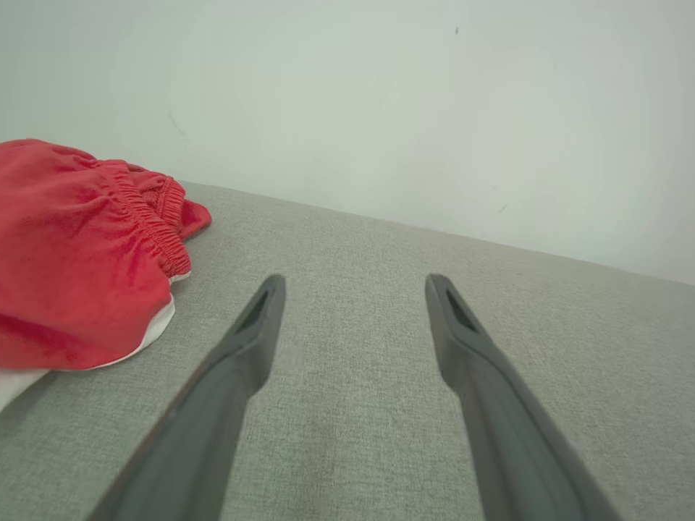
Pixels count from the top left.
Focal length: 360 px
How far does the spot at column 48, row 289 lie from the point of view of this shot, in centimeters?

17cm

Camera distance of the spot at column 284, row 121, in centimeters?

53cm

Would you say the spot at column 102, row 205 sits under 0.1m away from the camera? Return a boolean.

false

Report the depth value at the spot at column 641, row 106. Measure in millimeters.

514mm

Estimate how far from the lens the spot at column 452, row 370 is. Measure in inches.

3in

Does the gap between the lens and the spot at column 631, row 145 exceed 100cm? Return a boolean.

false

